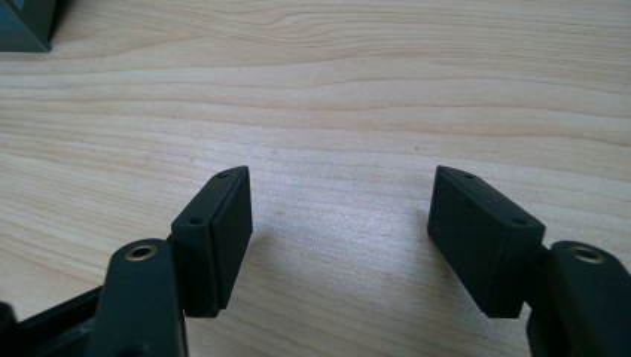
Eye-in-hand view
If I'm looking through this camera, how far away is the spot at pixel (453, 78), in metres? ~0.140 metres
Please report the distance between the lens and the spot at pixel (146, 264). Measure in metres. ~0.060 metres
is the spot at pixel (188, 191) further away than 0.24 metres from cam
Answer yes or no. no
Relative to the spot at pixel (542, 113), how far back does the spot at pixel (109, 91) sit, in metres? ~0.021 metres
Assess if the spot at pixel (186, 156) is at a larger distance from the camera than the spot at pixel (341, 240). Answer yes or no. yes
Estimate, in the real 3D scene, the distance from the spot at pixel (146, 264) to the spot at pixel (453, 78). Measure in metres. ~0.135 metres
